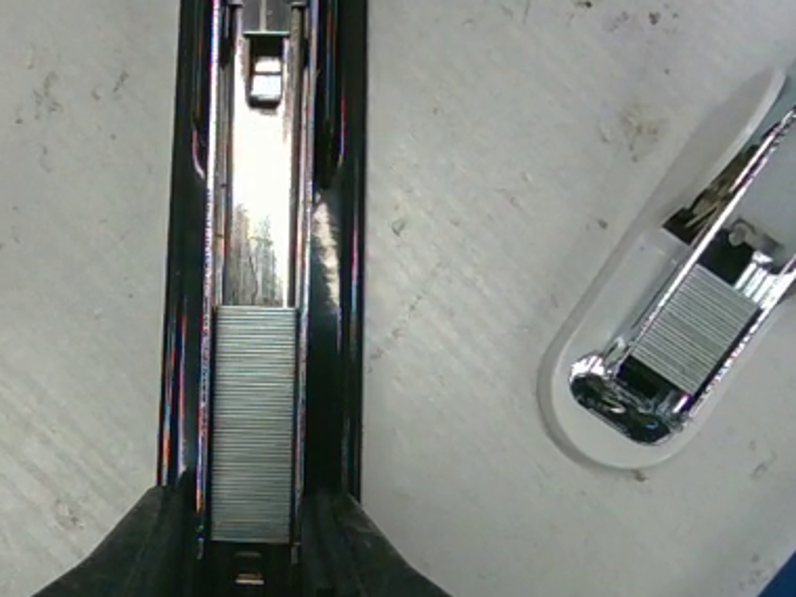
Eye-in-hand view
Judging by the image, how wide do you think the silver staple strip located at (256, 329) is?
approx. 1.3 cm
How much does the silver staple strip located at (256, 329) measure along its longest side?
approx. 3.6 cm
